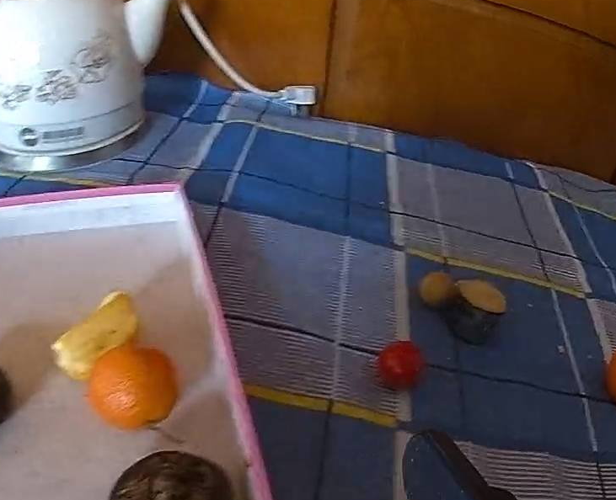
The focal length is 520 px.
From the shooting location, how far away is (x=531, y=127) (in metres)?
0.557

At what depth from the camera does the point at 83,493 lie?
18.5 cm

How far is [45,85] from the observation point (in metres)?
0.346

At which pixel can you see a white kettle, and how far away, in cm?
[56,71], 34.5 cm

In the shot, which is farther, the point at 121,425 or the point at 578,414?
the point at 578,414

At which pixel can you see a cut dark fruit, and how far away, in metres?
(475, 308), 0.304 metres

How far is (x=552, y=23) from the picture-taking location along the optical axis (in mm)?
485

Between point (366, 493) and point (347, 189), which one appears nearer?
point (366, 493)

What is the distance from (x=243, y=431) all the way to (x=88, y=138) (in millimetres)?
297

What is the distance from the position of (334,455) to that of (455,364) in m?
0.104

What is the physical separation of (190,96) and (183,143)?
11.5 cm

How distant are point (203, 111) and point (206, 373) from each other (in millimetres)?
345

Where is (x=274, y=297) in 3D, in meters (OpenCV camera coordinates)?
(-0.020, 0.029, 0.310)

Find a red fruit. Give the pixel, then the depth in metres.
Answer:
(399, 365), 0.264 metres

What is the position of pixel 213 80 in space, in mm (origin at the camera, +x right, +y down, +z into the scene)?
(-100, -193, 558)

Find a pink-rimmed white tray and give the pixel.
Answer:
[188,393]

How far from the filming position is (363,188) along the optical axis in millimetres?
436

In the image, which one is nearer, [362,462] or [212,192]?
[362,462]

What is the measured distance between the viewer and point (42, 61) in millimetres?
339

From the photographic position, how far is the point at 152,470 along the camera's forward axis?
0.588 feet

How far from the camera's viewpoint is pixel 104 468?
0.197 metres
